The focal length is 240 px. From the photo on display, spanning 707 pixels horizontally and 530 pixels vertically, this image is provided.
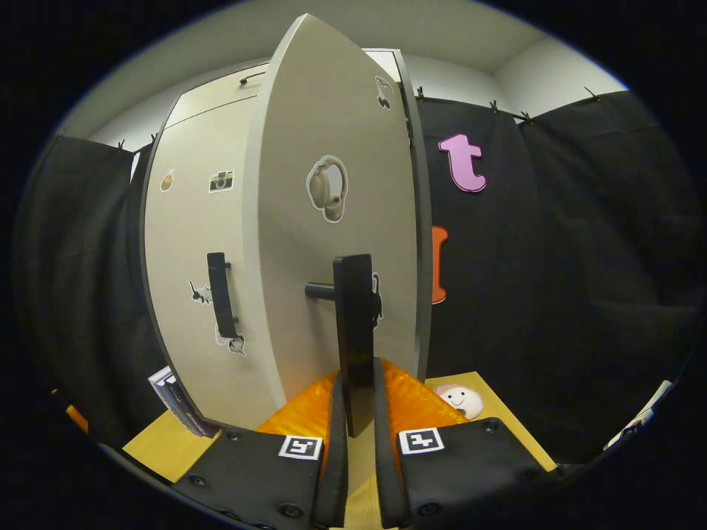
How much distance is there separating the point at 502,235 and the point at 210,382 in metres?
0.48

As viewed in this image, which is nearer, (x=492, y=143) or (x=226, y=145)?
(x=226, y=145)

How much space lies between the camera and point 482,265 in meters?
0.36

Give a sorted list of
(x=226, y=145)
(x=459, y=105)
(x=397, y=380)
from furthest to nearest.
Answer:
(x=459, y=105) > (x=226, y=145) > (x=397, y=380)

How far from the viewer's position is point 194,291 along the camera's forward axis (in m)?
0.16

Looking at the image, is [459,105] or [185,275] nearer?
[185,275]

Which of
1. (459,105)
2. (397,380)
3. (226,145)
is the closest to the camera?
(397,380)

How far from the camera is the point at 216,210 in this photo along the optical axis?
152 mm

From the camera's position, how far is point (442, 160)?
0.34 meters

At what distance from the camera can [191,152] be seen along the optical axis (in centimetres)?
15.1

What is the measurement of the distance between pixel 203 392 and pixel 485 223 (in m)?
0.48

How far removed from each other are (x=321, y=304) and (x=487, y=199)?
38.0cm

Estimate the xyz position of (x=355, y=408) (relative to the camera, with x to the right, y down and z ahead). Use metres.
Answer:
(0.001, 0.078, 0.094)

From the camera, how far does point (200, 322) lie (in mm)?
164

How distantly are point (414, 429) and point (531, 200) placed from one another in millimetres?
473

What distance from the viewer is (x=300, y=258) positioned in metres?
0.10

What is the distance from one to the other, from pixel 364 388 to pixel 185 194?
0.21 metres

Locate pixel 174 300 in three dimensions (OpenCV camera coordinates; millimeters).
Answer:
(-161, 35, 164)

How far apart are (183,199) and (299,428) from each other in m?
0.20

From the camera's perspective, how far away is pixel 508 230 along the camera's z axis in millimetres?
351

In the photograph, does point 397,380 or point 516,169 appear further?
point 516,169

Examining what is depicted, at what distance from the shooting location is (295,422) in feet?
0.23

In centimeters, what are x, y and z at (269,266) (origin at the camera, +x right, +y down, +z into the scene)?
(-3.2, 0.0, 8.6)
